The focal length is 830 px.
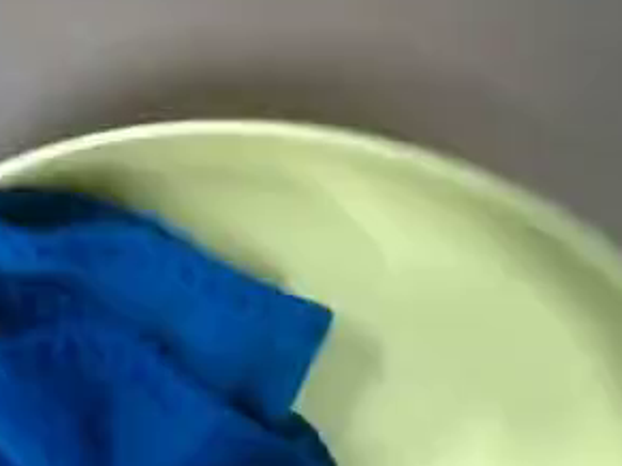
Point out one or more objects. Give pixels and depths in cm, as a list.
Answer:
- yellow plate (550, 426): 17.2 cm
- blue cloth (125, 402): 14.5 cm

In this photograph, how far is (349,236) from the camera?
0.532 ft

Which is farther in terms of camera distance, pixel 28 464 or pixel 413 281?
pixel 413 281

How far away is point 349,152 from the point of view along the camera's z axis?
0.146 meters

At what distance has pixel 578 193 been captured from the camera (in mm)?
148

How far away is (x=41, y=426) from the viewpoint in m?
0.139

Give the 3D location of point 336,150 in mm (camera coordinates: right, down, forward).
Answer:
(4, -14, 147)

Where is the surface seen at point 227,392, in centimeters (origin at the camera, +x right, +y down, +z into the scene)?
(-1.6, 3.0, 15.5)

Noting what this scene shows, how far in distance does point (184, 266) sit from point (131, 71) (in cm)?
3.6

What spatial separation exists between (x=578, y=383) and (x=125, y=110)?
4.02 inches

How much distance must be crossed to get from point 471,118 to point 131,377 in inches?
2.91

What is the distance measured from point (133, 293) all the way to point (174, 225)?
16 millimetres

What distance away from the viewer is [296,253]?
0.535 ft

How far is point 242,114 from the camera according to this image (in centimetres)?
14.6

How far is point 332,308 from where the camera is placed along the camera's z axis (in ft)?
0.542

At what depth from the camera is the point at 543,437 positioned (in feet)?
0.567
